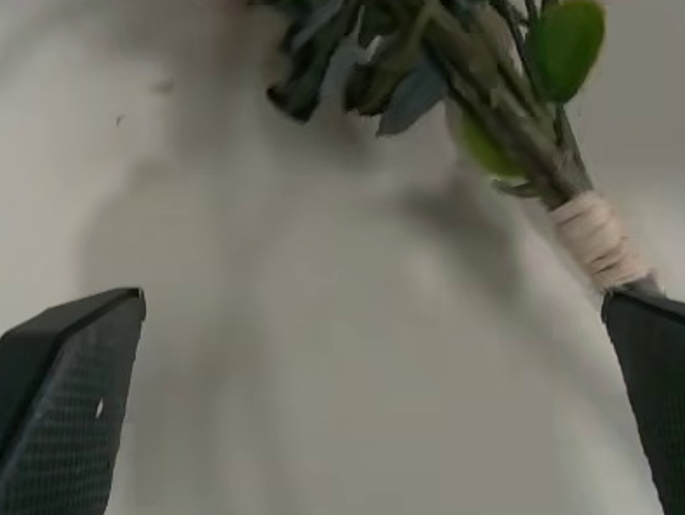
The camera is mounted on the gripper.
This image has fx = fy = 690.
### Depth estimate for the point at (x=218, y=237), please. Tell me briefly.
Depth: 0.200m.

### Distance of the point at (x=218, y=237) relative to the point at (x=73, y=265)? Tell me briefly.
Approximately 0.043m.

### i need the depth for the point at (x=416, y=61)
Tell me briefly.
Roughly 0.163m from the viewpoint.

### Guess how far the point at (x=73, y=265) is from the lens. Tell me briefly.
Depth: 0.200m.

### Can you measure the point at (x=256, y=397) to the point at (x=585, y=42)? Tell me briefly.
About 0.125m, straight-line.

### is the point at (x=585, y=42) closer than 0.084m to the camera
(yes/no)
No

